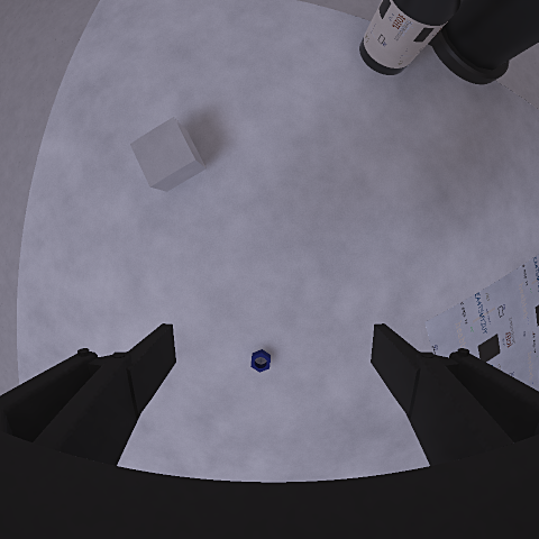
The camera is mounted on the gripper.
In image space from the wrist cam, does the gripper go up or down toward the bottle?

Up

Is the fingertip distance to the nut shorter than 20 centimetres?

Yes

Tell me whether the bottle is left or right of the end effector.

Right

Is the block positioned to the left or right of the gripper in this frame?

Left

